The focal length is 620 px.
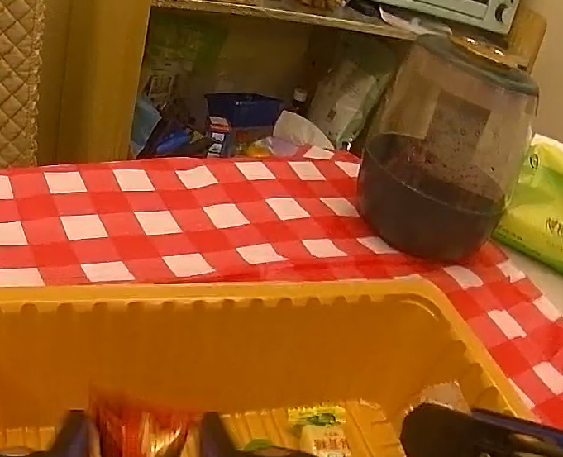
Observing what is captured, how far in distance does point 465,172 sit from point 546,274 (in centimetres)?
17.6

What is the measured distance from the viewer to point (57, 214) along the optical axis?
0.40 m

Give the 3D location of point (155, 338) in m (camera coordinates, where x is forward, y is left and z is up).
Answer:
(0.271, 0.056, -0.049)

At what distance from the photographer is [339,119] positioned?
1.30 meters

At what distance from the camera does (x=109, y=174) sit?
464mm

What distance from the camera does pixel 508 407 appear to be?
0.27 meters

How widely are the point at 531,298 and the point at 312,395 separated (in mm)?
259

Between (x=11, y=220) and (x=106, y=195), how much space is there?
7.9 cm

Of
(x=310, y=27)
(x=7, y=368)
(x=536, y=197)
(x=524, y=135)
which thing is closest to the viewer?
(x=7, y=368)

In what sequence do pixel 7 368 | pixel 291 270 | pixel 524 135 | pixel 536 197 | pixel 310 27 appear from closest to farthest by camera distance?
pixel 7 368 < pixel 291 270 < pixel 524 135 < pixel 536 197 < pixel 310 27

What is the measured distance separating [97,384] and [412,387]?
0.549ft

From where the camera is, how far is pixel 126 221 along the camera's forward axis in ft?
1.38

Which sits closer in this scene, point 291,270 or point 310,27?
point 291,270

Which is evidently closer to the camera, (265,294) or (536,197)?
(265,294)

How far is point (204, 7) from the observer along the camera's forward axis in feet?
2.83

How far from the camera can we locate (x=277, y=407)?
31.6 cm

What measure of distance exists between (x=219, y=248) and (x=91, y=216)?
3.64 inches

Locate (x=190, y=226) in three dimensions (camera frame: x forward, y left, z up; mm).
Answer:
(441, 65, 2)

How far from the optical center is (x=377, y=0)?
1091 millimetres

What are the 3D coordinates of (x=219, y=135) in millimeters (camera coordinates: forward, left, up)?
(1111, 110, 169)

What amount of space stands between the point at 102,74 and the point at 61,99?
242 mm

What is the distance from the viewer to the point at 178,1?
2.743 ft

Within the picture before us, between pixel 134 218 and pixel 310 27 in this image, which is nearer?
pixel 134 218
